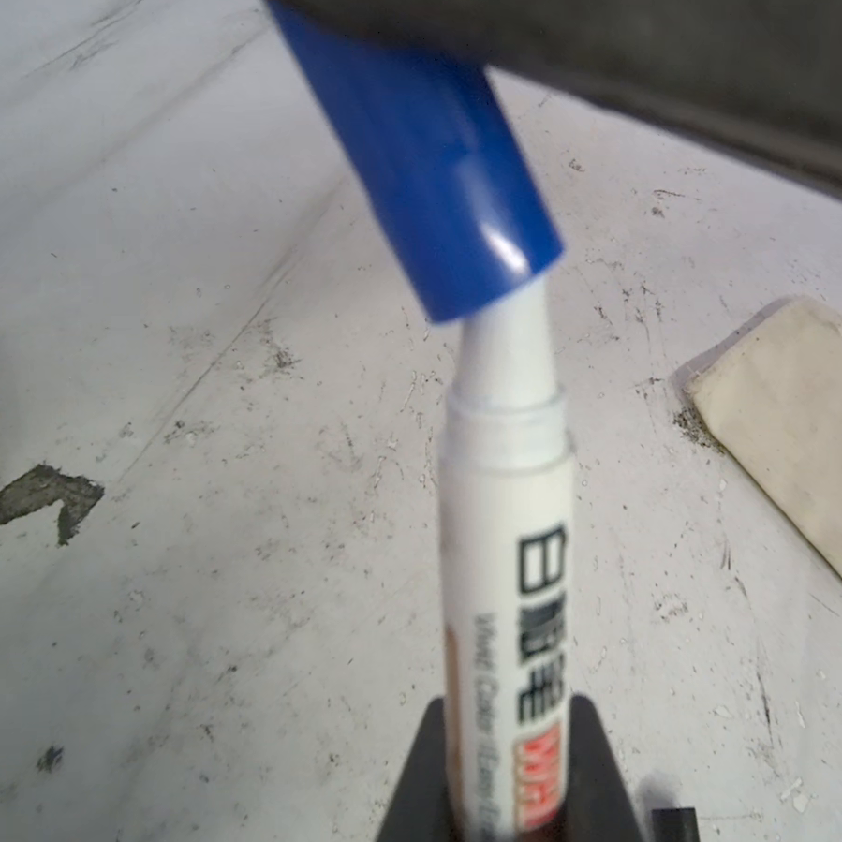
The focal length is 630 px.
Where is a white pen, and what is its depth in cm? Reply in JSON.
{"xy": [508, 563], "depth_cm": 5.3}
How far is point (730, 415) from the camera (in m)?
0.301
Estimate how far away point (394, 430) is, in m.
0.252
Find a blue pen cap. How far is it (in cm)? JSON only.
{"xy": [421, 155], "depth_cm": 4.6}
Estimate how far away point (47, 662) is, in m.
0.182
